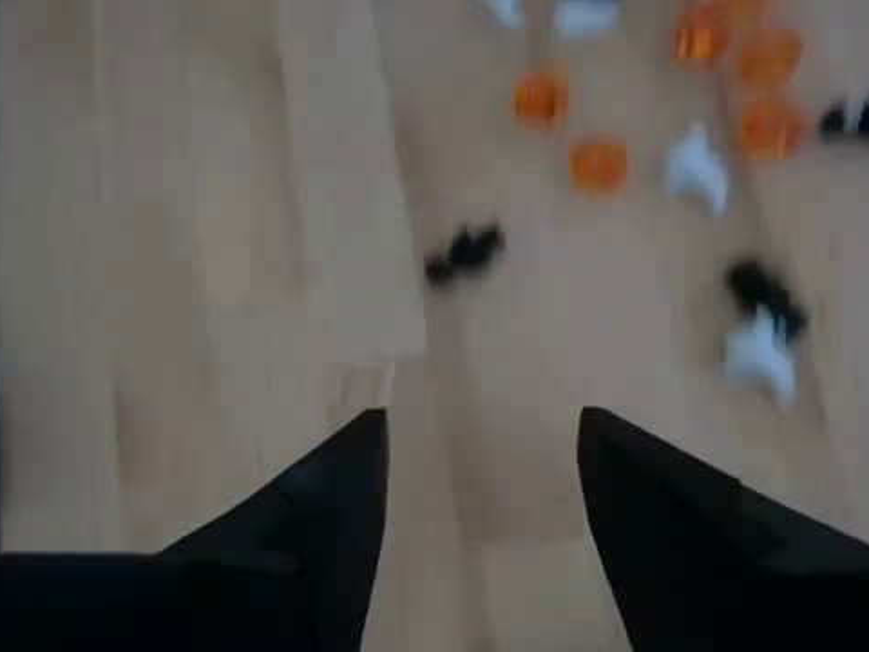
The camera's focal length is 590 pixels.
Operator: Would the hand remain short of the white ghost at pixel x=696, y=169 following a 60 mm forward move along its axis?
Robot: yes
Operator: Tell me the horizontal and vertical moves to align the end effector with the white ghost at pixel x=696, y=169.
Robot: That's 94 mm to the right and 33 mm up.
Operator: Distance between end-effector fingertips and the orange pumpkin at pixel x=598, y=153?
Robot: The gap is 170 mm.
